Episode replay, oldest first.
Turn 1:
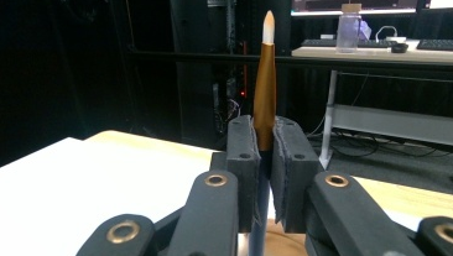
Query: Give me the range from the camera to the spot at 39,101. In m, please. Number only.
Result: 1.21
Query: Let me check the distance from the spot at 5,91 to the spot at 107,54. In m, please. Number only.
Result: 0.50
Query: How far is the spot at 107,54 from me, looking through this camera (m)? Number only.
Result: 1.46
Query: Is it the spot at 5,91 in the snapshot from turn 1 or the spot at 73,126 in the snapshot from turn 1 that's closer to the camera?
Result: spot at 5,91 in the snapshot from turn 1
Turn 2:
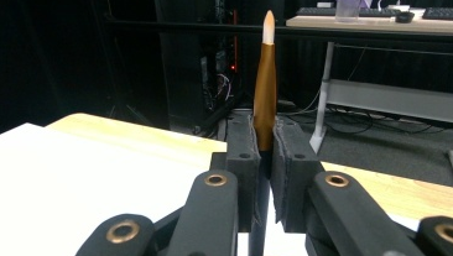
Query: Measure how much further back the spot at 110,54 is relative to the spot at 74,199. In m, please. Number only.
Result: 1.02
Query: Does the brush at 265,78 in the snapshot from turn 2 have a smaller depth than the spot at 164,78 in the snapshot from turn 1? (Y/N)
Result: Y
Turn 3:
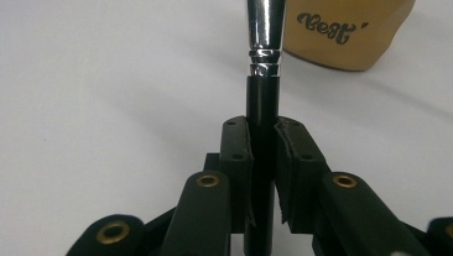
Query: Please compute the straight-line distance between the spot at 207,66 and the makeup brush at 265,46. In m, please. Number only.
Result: 0.11
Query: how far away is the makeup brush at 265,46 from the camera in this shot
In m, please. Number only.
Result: 0.08
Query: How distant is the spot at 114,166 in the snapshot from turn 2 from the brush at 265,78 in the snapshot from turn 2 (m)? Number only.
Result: 0.35
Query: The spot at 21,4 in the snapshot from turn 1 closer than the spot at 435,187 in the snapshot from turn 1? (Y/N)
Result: Y
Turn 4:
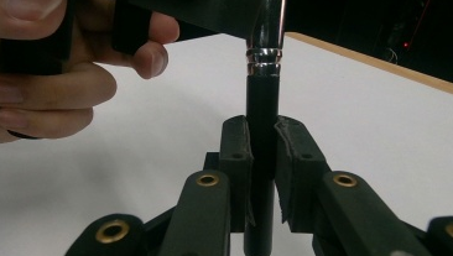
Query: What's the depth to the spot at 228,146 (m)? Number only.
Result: 0.07
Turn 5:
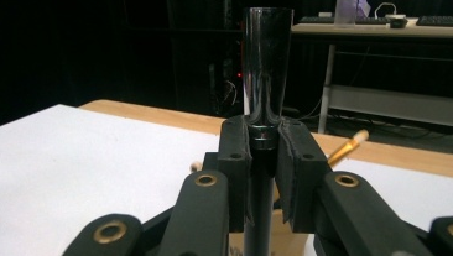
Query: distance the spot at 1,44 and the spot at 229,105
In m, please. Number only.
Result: 1.28
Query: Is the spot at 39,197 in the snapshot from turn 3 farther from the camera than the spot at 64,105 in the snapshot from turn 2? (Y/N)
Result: N
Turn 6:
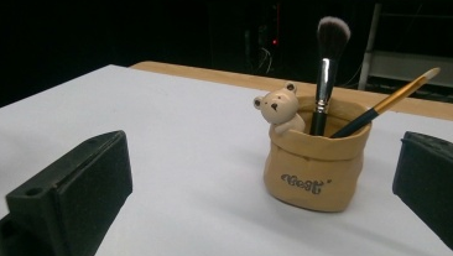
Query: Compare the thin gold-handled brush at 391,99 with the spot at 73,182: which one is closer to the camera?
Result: spot at 73,182
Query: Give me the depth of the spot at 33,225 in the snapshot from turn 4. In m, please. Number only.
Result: 0.17
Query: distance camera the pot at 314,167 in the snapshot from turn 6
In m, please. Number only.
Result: 0.19
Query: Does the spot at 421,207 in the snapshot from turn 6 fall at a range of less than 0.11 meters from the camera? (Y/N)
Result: Y
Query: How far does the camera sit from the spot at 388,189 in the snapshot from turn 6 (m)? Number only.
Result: 0.23
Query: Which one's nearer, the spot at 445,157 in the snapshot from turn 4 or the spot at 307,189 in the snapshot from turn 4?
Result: spot at 307,189 in the snapshot from turn 4
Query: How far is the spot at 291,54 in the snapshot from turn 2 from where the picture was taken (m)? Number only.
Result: 1.62
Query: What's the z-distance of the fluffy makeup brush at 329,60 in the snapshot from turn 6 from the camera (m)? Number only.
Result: 0.22
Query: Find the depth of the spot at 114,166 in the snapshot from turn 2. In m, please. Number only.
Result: 0.39
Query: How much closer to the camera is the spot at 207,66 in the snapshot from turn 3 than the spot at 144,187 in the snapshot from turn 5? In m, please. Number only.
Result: 0.14
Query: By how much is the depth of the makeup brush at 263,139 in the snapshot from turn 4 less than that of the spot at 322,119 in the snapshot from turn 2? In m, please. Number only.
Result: 1.47
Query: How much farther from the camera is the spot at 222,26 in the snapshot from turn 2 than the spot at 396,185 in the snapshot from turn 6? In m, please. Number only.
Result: 0.93
